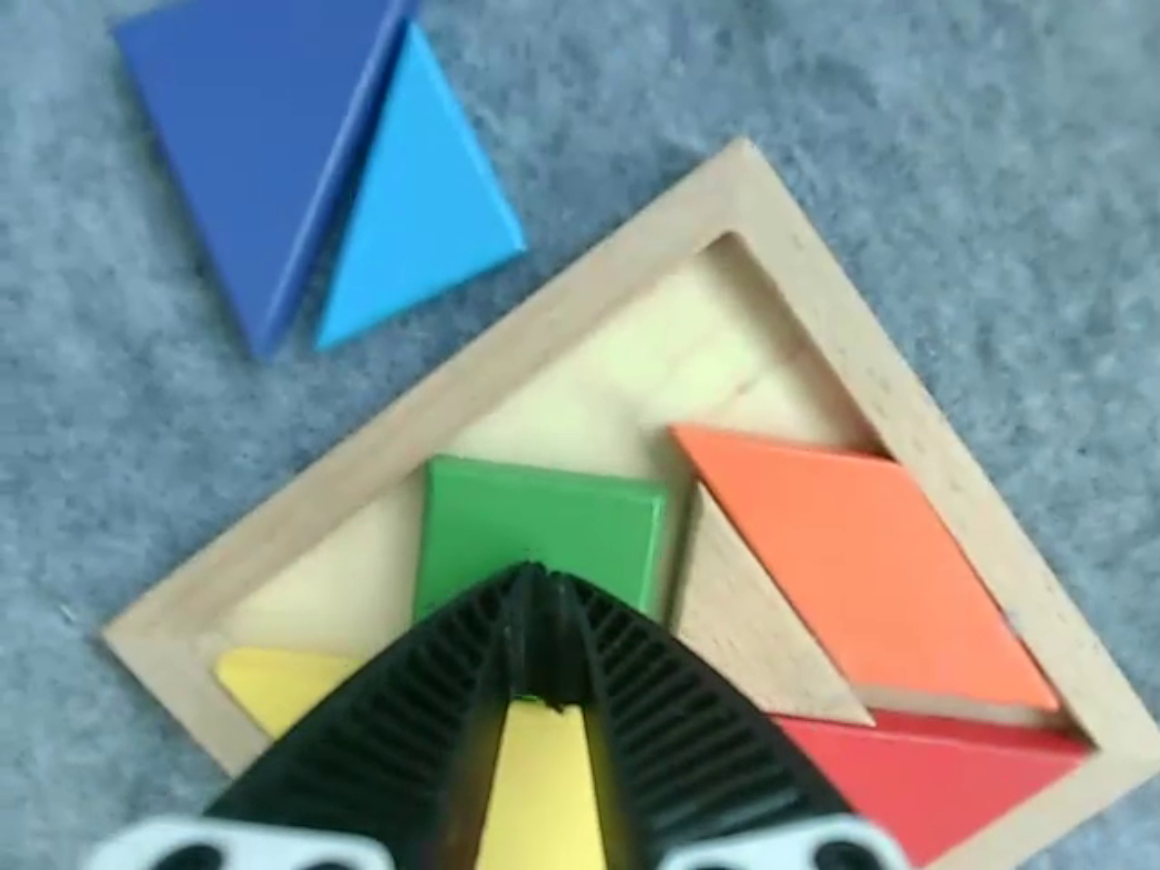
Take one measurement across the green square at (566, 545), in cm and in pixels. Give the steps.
Real size ~ 3.6 cm
Edges: (420, 537), (665, 551)
Apparent size = sqrt((665 - 420)**2 + (551 - 537)**2) = 245 px
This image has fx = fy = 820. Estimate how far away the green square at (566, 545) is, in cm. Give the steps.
Depth = focal length * real size / apparent size = 820 * 3.6 / 245 = 12.0 cm
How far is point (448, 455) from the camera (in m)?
0.12
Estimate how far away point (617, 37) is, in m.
0.12
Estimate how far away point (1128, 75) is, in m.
0.12
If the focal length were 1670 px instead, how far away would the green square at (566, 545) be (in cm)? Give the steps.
Depth = focal length * real size / apparent size = 1670 * 3.6 / 245 = 24.5 cm
